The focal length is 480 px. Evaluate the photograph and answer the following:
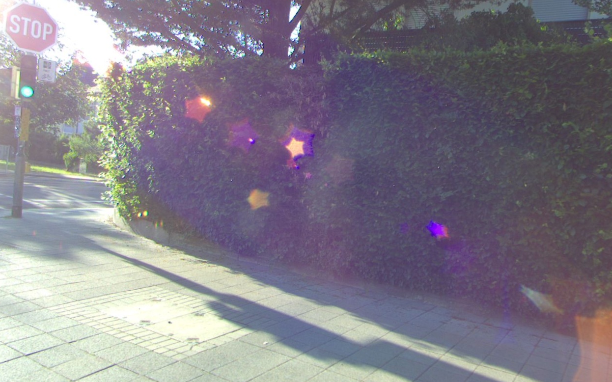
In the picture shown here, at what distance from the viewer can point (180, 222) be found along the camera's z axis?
8132mm

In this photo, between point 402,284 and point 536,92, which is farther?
point 402,284

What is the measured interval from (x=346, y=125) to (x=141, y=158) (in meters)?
4.32

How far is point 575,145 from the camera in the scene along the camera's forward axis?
461cm

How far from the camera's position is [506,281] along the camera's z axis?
5071 mm

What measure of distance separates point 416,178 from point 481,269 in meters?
1.23

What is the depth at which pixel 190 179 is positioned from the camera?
7736mm

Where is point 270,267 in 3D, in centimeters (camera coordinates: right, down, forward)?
(-47, 100, 660)

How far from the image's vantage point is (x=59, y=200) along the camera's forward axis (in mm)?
15628

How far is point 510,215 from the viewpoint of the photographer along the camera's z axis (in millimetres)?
4896

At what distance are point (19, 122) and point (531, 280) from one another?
3607 centimetres

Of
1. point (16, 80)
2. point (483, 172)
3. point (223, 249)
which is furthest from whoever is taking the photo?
point (16, 80)

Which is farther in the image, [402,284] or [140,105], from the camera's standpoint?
[140,105]

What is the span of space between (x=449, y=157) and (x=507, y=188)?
0.70 metres

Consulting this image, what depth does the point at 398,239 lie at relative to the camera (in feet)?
18.8

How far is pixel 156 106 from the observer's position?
7.90m

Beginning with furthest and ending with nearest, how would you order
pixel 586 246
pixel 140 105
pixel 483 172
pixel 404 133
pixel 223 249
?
pixel 140 105 > pixel 223 249 > pixel 404 133 > pixel 483 172 > pixel 586 246

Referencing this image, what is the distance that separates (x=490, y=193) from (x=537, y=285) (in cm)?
104

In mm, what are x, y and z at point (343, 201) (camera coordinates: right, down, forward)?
(474, 127, 6077)

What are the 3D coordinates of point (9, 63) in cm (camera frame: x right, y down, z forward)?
(-1978, -821, 3432)

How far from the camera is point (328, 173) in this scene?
618 cm

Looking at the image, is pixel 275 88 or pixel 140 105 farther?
pixel 140 105

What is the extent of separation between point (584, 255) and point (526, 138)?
1.27 meters
